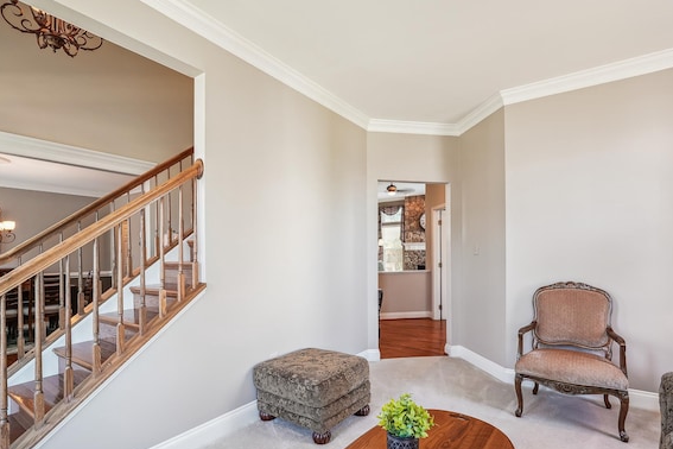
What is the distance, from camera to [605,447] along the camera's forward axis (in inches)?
93.8

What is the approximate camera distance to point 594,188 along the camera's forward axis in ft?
10.7

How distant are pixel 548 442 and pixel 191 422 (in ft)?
7.73

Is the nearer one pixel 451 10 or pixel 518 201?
pixel 451 10

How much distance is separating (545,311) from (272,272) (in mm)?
2373

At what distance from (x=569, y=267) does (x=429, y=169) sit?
1.88m

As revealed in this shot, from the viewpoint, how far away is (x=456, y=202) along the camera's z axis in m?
4.58

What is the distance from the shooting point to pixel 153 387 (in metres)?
2.19

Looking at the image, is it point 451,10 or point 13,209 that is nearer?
point 451,10

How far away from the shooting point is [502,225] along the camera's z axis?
12.2ft

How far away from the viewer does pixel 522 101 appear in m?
3.63

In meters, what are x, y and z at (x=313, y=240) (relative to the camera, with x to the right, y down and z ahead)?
(-0.22, 0.16, 3.59)

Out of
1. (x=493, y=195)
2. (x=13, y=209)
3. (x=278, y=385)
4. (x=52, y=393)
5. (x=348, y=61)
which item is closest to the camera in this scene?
(x=52, y=393)

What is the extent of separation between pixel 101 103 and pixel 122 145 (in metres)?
0.45

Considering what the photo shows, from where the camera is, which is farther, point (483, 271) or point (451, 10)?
point (483, 271)

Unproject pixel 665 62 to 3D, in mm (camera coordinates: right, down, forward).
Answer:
(2629, -1293, 3014)

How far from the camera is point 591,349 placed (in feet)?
9.85

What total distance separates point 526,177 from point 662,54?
52.2 inches

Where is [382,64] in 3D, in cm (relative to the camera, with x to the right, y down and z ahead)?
(39, -135, 320)

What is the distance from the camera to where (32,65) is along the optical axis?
351cm

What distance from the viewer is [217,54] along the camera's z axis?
2701mm

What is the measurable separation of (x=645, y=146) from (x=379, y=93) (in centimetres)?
231

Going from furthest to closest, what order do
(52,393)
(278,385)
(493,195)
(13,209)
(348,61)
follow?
(13,209)
(493,195)
(348,61)
(278,385)
(52,393)
